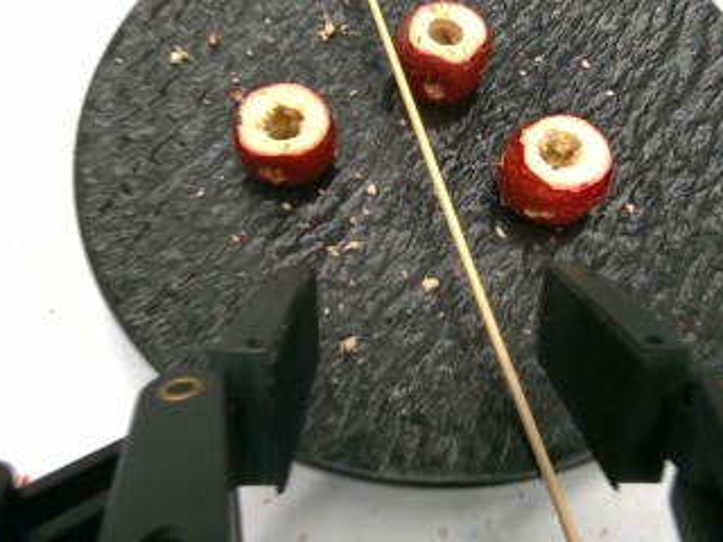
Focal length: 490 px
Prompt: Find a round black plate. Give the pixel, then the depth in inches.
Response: <179, 260>, 5.4 inches

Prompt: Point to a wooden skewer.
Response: <471, 267>

